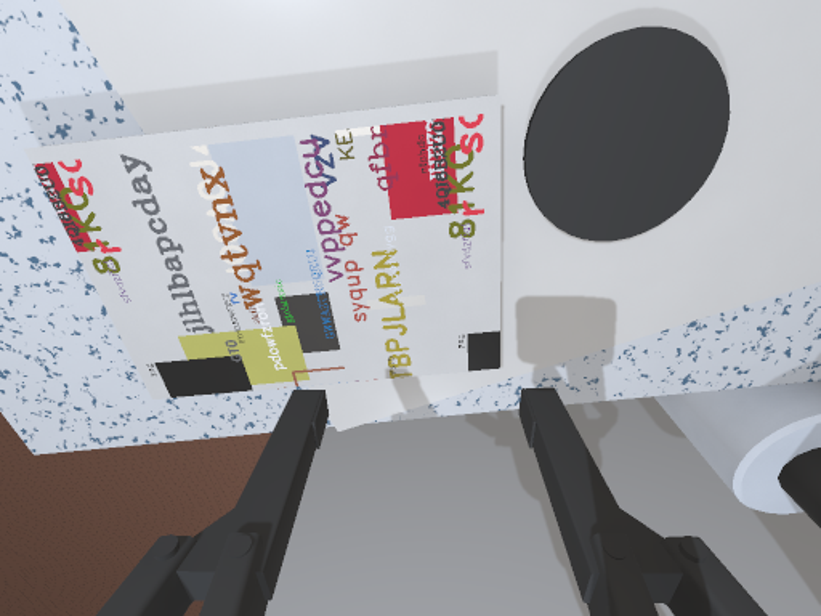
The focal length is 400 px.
**Gripper needs to go left or right to reach the coaster at (626, 133)?
1. left
2. right**
2.

**The book at (294, 246), relative to the gripper: left side or right side?
1. left
2. right**
1.

**To aim at point (121, 259), where should the TCP go, across and up or down?
1. 14.3 centimetres to the left / 1.8 centimetres up
2. 14.3 centimetres to the right / 1.8 centimetres up**
1.

**What planar move lines the claw up with point (294, 111), no forward motion?
1. 5.5 centimetres to the left / 8.1 centimetres down
2. 5.5 centimetres to the right / 8.1 centimetres up
3. 5.5 centimetres to the left / 8.1 centimetres up
4. 5.5 centimetres to the right / 8.1 centimetres down**
3.

**up or down in the cam view to aim at the coaster at (626, 133)
1. down
2. up**
2.

**Looking at the wrist camera feed, what's the up/down separation between the book at (294, 246) and the gripper's pointing line?
1. 2.4 centimetres up
2. 2.4 centimetres down**
1.

